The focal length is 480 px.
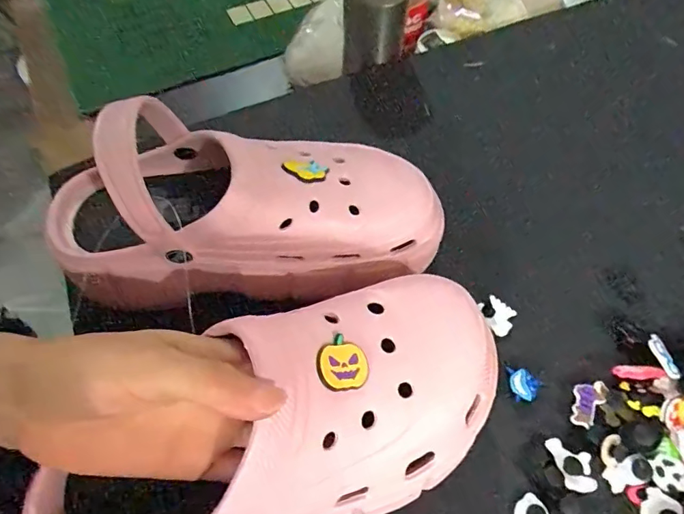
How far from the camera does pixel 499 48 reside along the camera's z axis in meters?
0.492

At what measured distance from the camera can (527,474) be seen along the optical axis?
0.296 m

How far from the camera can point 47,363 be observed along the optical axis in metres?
0.205

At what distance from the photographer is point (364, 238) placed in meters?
0.299

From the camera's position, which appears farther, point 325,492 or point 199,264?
point 199,264

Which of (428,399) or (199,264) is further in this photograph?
(199,264)

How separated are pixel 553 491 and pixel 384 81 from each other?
38.6cm

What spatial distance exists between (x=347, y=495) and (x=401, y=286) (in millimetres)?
113

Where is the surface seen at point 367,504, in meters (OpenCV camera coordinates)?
(0.013, 0.125, 0.242)

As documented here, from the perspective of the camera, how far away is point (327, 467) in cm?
22.4

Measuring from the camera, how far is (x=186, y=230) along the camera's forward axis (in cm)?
27.2

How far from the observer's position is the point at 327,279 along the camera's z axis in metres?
0.323

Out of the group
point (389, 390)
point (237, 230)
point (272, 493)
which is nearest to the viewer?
point (272, 493)

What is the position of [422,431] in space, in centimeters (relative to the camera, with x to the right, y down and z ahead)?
(4.1, 8.8, 24.2)

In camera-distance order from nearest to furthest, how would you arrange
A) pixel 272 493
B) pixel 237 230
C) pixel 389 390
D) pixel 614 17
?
pixel 272 493 < pixel 389 390 < pixel 237 230 < pixel 614 17

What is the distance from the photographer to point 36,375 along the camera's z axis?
0.206 m

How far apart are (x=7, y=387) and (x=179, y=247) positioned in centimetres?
10.9

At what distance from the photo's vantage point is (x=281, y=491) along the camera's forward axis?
0.219 meters

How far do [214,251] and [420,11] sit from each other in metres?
0.447

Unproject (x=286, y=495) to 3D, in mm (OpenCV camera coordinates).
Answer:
(-26, 110, 220)

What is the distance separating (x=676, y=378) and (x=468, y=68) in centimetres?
34.2

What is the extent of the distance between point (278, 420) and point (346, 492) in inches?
2.16

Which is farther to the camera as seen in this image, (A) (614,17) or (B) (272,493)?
(A) (614,17)
